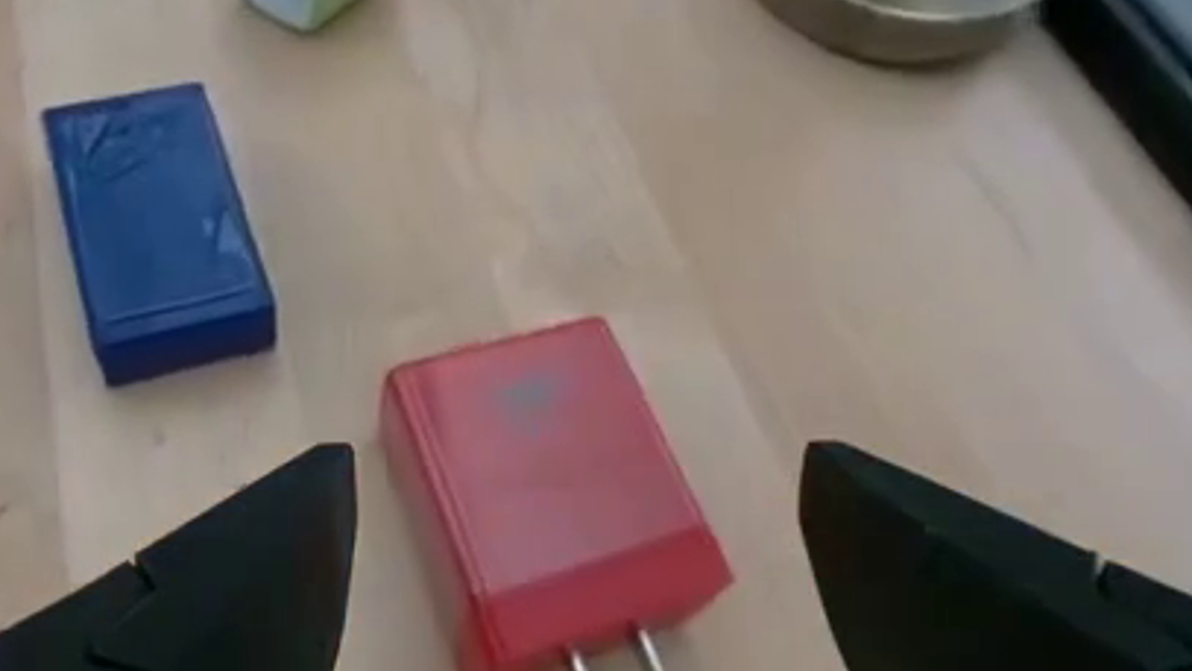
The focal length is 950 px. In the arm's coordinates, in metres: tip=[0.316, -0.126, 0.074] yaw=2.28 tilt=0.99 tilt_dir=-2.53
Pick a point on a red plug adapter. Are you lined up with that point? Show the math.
Red plug adapter: pixel (575, 549)
Spot straight below the gripper: (514, 598)
Gap right in the image ≈ 0.010 m
Gap up in the image ≈ 0.009 m
Image right, in the arm's axes = (cos(yaw), sin(yaw)) = (cos(2.28), sin(2.28)) = (-0.651, 0.759)
Image up, in the arm's axes = (-sin(yaw), cos(yaw)) = (-0.759, -0.651)
Move = gap right × image right + gap up × image up = 0.010 × (-0.651, 0.759) + 0.009 × (-0.759, -0.651) = (-0.013, 0.002) m
Target = tip + move = (0.316, -0.126) + (-0.013, 0.002) = (0.303, -0.124) m
Length of the move = √((-0.013)² + 0.002²) = 0.013 m
Lined up (within 0.02 m)? 0.013 < 0.02, so yes
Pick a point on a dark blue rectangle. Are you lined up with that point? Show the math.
Dark blue rectangle: pixel (165, 253)
Spot straight below the gripper: (514, 598)
Gap right in the image ≈ -0.065 m
Gap up in the image ≈ 0.065 m
Image right, in the arm's axes = (cos(yaw), sin(yaw)) = (cos(2.28), sin(2.28)) = (-0.651, 0.759)
Image up, in the arm's axes = (-sin(yaw), cos(yaw)) = (-0.759, -0.651)
Move = gap right × image right + gap up × image up = -0.065 × (-0.651, 0.759) + 0.065 × (-0.759, -0.651) = (-0.007, -0.092) m
Target = tip + move = (0.316, -0.126) + (-0.007, -0.092) = (0.309, -0.218) m
Length of the move = √((-0.007)² + (-0.092)²) = 0.092 m
Lined up (within 0.02 m)? 0.092 ≥ 0.02, so no
